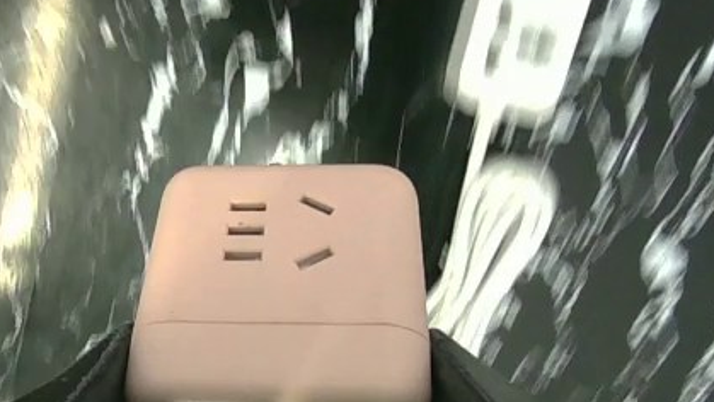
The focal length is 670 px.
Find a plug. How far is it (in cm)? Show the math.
Position in the image: (280, 356)
Endpoints: (133, 331), (426, 331)
Size in the image = 426 - 133 = 293 px
Physical size ≈ 5.6 cm
Distance from the camera = focal length * physical size / size in the image = 670 * 5.6 / 293 = 12.8 cm
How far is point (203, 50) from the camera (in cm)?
33.9
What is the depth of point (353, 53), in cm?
33.8
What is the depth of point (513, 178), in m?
0.336
